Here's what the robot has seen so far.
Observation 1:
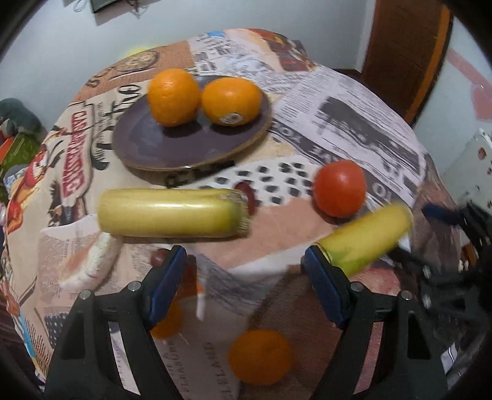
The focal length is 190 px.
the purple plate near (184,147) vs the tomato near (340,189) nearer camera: the tomato
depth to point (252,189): 15.9 centimeters
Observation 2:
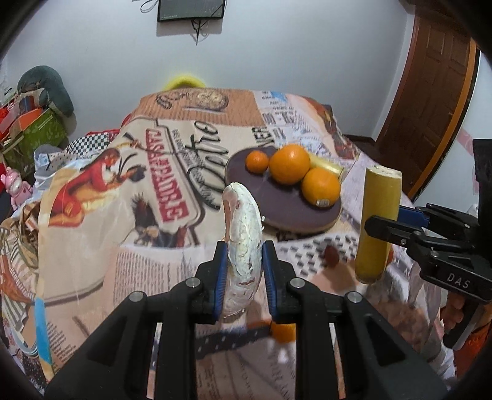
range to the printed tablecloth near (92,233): 18.3 centimeters
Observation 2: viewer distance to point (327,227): 24.0 centimeters
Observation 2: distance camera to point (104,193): 21.7 centimeters
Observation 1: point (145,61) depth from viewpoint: 35.0 centimeters
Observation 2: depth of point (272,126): 46.7 centimeters
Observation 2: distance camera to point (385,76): 126.2 centimeters
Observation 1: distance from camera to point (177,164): 15.0 centimeters
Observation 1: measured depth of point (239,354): 7.5 centimeters
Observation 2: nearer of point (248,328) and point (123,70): point (248,328)
